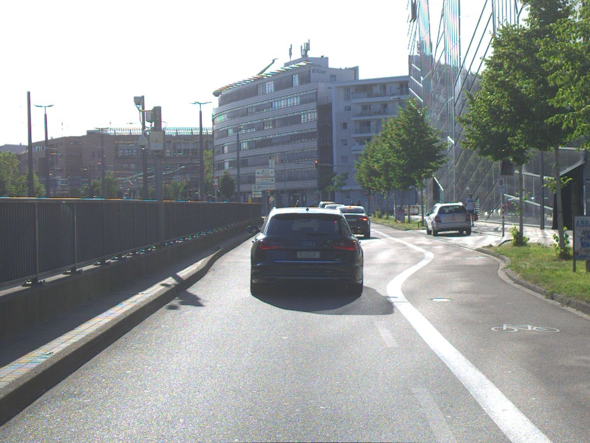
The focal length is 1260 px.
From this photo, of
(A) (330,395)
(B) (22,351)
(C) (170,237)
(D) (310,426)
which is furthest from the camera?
(C) (170,237)

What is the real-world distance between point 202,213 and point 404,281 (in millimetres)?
11259

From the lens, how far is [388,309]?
18.2 metres

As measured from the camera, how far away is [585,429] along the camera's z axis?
8.59 meters

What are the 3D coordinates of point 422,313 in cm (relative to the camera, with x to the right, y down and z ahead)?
(177, 127, 1747)

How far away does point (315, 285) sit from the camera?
64.2 ft

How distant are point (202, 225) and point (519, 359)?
74.9 ft

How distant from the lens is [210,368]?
11.6 m

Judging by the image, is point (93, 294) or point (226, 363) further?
point (93, 294)

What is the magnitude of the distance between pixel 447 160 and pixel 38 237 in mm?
58732

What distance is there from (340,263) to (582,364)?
7.66 m

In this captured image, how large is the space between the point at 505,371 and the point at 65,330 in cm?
482

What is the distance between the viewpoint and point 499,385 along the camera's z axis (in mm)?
10572

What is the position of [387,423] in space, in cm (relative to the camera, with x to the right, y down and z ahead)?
(64, 140, 881)

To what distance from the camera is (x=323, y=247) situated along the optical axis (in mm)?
19428

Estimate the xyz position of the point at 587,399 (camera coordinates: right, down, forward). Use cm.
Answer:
(230, 139, 992)

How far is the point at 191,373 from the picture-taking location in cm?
1127

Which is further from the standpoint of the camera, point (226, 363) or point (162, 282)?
point (162, 282)

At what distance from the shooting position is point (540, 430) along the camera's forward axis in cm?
853

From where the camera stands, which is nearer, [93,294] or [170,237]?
[93,294]

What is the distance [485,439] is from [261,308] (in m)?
10.1

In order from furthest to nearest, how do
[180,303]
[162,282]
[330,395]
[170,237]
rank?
[170,237] > [162,282] > [180,303] > [330,395]

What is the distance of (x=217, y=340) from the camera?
13955 mm
